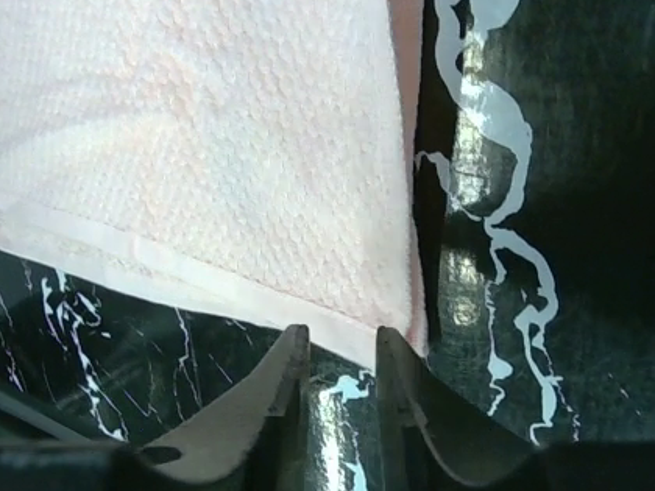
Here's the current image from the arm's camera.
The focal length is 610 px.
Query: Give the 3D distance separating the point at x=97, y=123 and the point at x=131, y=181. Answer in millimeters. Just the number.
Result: 24
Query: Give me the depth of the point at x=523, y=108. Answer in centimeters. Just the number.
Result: 14.3
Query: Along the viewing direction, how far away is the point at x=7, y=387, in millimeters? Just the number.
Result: 373
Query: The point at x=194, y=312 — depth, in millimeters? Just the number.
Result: 243
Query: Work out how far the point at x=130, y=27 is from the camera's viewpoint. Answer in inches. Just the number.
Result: 7.9
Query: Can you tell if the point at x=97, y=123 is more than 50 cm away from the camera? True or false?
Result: false
